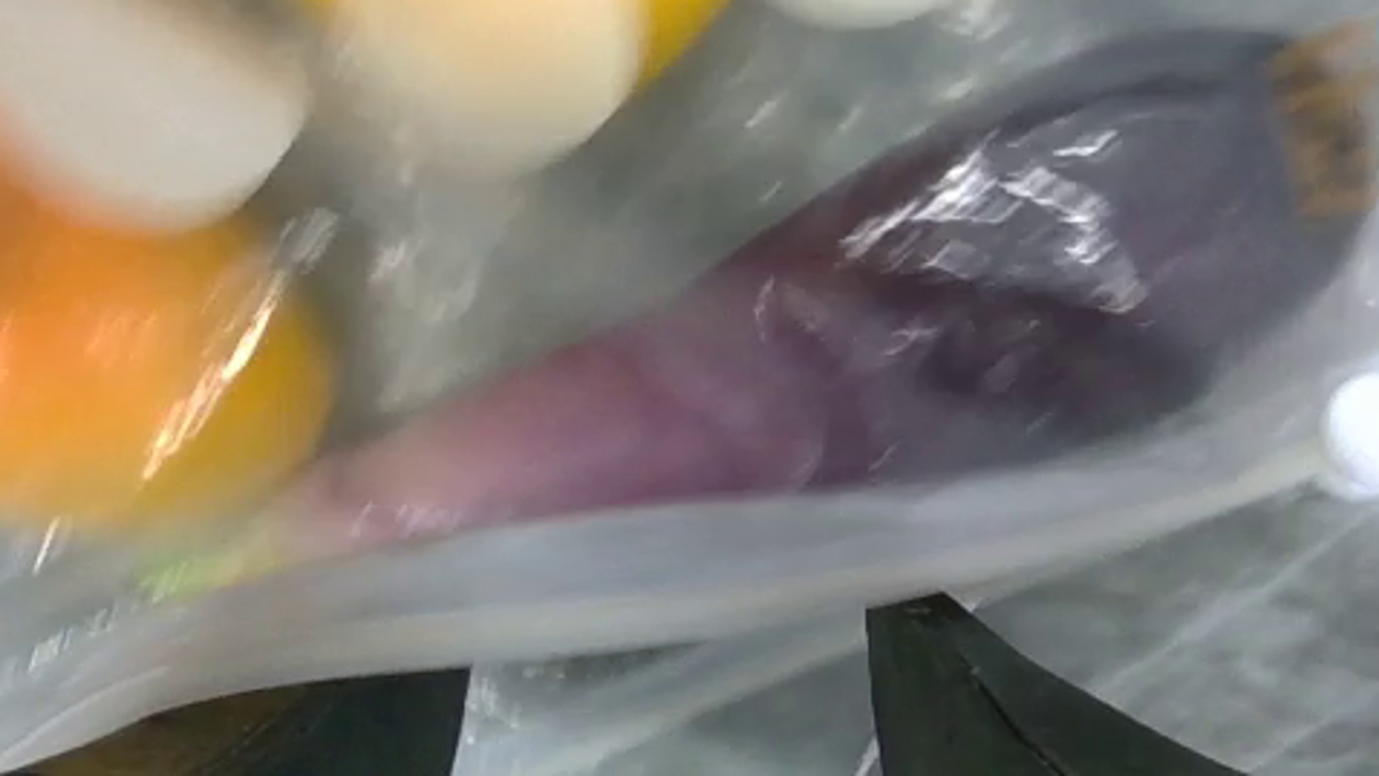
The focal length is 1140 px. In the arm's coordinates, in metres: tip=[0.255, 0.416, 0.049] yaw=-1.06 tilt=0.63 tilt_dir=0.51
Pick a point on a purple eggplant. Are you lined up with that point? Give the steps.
Purple eggplant: pixel (1045, 272)
Spot straight below the gripper: (675, 517)
Gap right in the image: about 0.052 m
Gap up in the image: about 0.040 m
Image right, in the arm's axes = (cos(yaw), sin(yaw)) = (cos(-1.06), sin(-1.06)) = (0.489, -0.872)
Image up, in the arm's axes = (-sin(yaw), cos(yaw)) = (0.872, 0.489)
Move = gap right * image right + gap up * image up = 0.052 * (0.489, -0.872) + 0.040 * (0.872, 0.489) = (0.060, -0.026) m
Goal = tip + move = (0.255, 0.416) + (0.060, -0.026) = (0.315, 0.390) m
Distance to move = sqrt(0.060^2 + (-0.026)^2) = 0.065 m
Lined up (within 0.02 m)? 0.065 >= 0.02, so no
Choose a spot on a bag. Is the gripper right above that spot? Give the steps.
Bag: pixel (621, 206)
Spot straight below the gripper: (675, 517)
Gap right in the image: about -0.008 m
Gap up in the image: about 0.048 m
Image right, in the arm's axes = (cos(yaw), sin(yaw)) = (cos(-1.06), sin(-1.06)) = (0.489, -0.872)
Image up, in the arm's axes = (-sin(yaw), cos(yaw)) = (0.872, 0.489)
Move = gap right * image right + gap up * image up = -0.008 * (0.489, -0.872) + 0.048 * (0.872, 0.489) = (0.038, 0.030) m
Goal = tip + move = (0.255, 0.416) + (0.038, 0.030) = (0.293, 0.446) m
Distance to move = sqrt(0.038^2 + 0.030^2) = 0.048 m
Lined up (within 0.02 m)? 0.048 >= 0.02, so no
